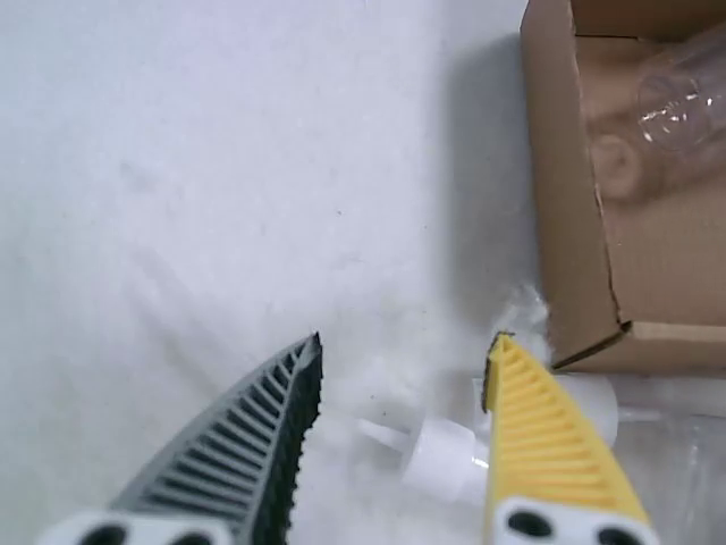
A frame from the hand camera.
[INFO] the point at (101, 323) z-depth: 22 centimeters
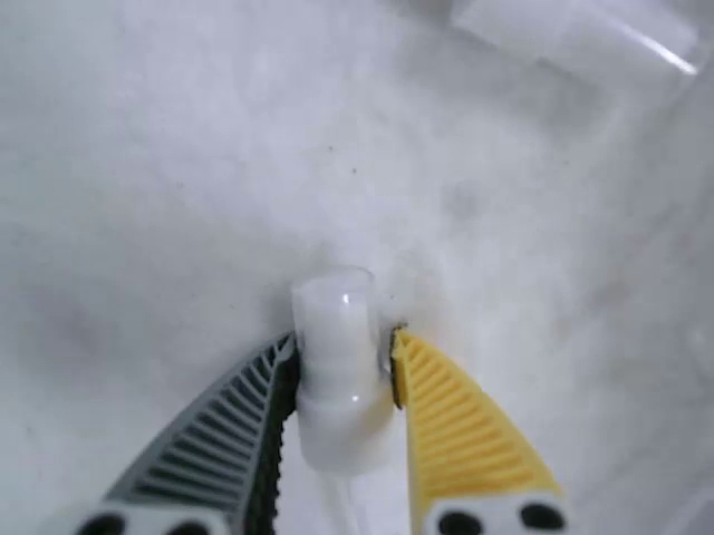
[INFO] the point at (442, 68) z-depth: 11 centimeters
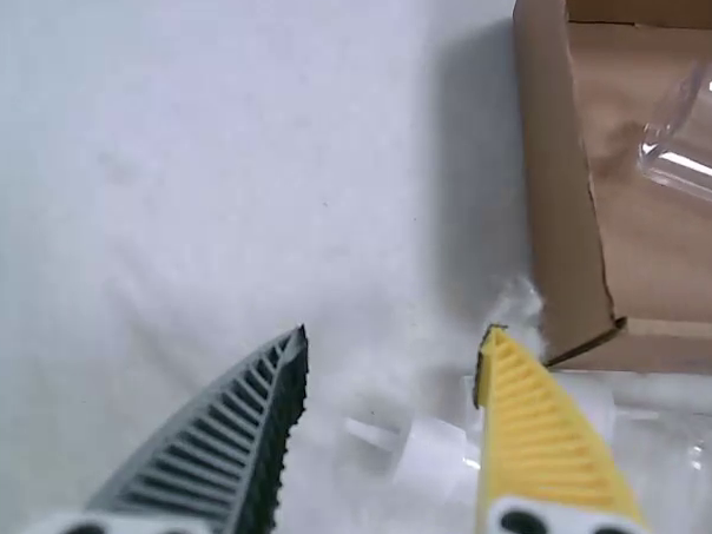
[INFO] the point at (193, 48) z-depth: 25 centimeters
